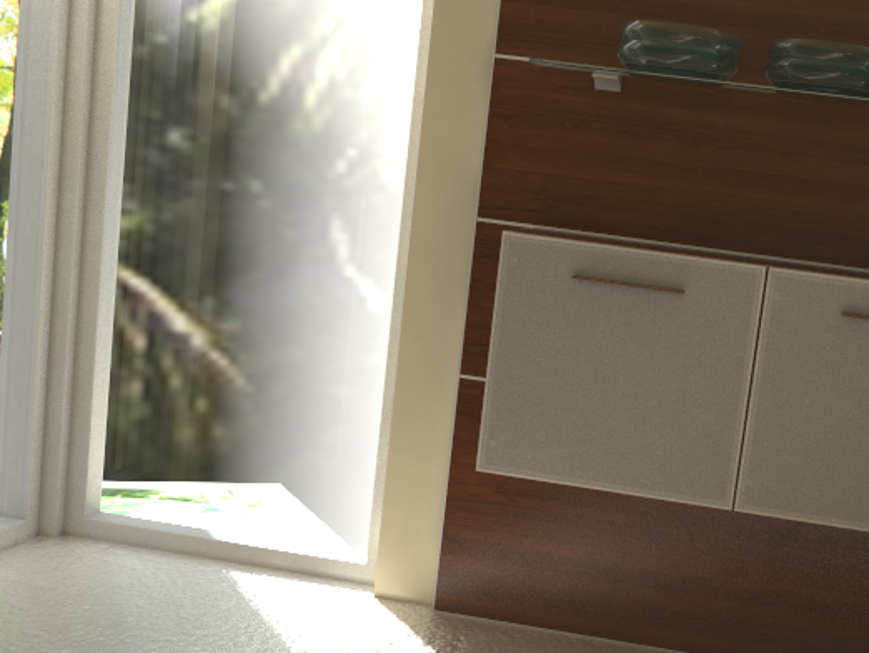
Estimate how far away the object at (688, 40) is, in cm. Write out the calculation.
Edges: (621, 30), (740, 43)
Real size: about 28.1 cm
Apparent size = sqrt((740 - 621)^2 + (43 - 30)^2) = 120 px
Focal length: about 1480 px
Depth = focal length * real size / apparent size = 1480 * 28.1 / 120 = 346.6 cm
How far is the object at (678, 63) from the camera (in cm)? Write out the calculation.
Edges: (619, 56), (737, 66)
Real size: about 27.7 cm
Apparent size = sqrt((737 - 619)^2 + (66 - 56)^2) = 118 px
Depth = focal length * real size / apparent size = 1480 * 27.7 / 118 = 347.4 cm
